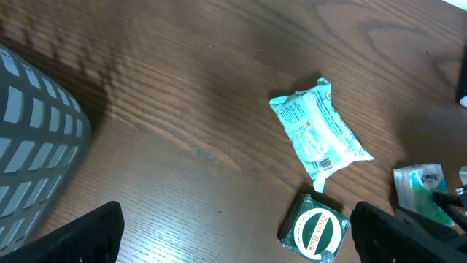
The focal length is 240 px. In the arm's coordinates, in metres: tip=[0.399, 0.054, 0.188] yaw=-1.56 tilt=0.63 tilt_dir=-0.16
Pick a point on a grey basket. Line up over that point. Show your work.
Grey basket: at (46, 134)
Going straight down, the gripper lands at: (214, 185)
Error right in the picture ~ -0.134 m
Error up in the picture ~ 0.044 m
Picture right, in the arm's axes = (cos(yaw), sin(yaw)) = (cos(-1.56), sin(-1.56)) = (0.011, -1.000)
Picture up, in the arm's axes = (-sin(yaw), cos(yaw)) = (1.000, 0.011)
Move = error right * picture right + error up * picture up = -0.134 * (0.011, -1.000) + 0.044 * (1.000, 0.011) = (0.043, 0.134) m
New position = tip + move = (0.399, 0.054) + (0.043, 0.134) = (0.442, 0.188) m
Distance to move = sqrt(0.043**2 + 0.134**2) = 0.141 m
Lined up before the move (within 0.02 m)? 0.141 >= 0.02, so no
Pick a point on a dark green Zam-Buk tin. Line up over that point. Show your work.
Dark green Zam-Buk tin: at (311, 233)
Going straight down, the gripper lands at: (214, 185)
Error right in the picture ~ 0.109 m
Error up in the picture ~ -0.051 m
Picture right, in the arm's axes = (cos(yaw), sin(yaw)) = (cos(-1.56), sin(-1.56)) = (0.011, -1.000)
Picture up, in the arm's axes = (-sin(yaw), cos(yaw)) = (1.000, 0.011)
Move = error right * picture right + error up * picture up = 0.109 * (0.011, -1.000) + (-0.051) * (1.000, 0.011) = (-0.050, -0.110) m
New position = tip + move = (0.399, 0.054) + (-0.050, -0.110) = (0.349, -0.056) m
Distance to move = sqrt((-0.050)**2 + (-0.110)**2) = 0.121 m
Lined up before the move (within 0.02 m)? 0.121 >= 0.02, so no
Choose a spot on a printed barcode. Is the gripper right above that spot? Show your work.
Printed barcode: at (326, 164)
Going straight down, the gripper lands at: (214, 185)
Error right in the picture ~ 0.126 m
Error up in the picture ~ 0.026 m
Picture right, in the arm's axes = (cos(yaw), sin(yaw)) = (cos(-1.56), sin(-1.56)) = (0.011, -1.000)
Picture up, in the arm's axes = (-sin(yaw), cos(yaw)) = (1.000, 0.011)
Move = error right * picture right + error up * picture up = 0.126 * (0.011, -1.000) + 0.026 * (1.000, 0.011) = (0.027, -0.126) m
New position = tip + move = (0.399, 0.054) + (0.027, -0.126) = (0.426, -0.072) m
Distance to move = sqrt(0.027**2 + (-0.126)**2) = 0.129 m
Lined up (within 0.02 m)? 0.129 >= 0.02, so no
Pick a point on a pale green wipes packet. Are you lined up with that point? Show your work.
Pale green wipes packet: at (328, 148)
Going straight down, the gripper lands at: (214, 185)
Error right in the picture ~ 0.128 m
Error up in the picture ~ 0.044 m
Picture right, in the arm's axes = (cos(yaw), sin(yaw)) = (cos(-1.56), sin(-1.56)) = (0.011, -1.000)
Picture up, in the arm's axes = (-sin(yaw), cos(yaw)) = (1.000, 0.011)
Move = error right * picture right + error up * picture up = 0.128 * (0.011, -1.000) + 0.044 * (1.000, 0.011) = (0.045, -0.128) m
New position = tip + move = (0.399, 0.054) + (0.045, -0.128) = (0.444, -0.074) m
Distance to move = sqrt(0.045**2 + (-0.128)**2) = 0.136 m
Lined up (within 0.02 m)? 0.136 >= 0.02, so no
